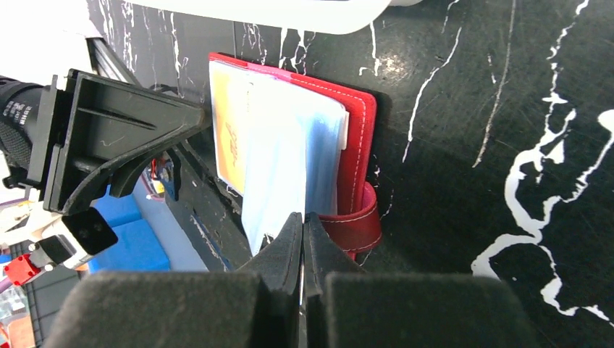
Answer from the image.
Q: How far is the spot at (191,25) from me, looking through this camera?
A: 0.258 meters
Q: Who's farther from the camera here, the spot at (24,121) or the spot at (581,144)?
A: the spot at (24,121)
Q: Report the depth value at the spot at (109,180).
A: 0.269 meters
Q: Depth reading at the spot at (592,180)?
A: 0.089 meters
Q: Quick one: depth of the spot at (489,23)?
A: 0.098 meters
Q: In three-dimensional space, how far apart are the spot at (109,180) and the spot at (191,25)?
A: 0.149 meters
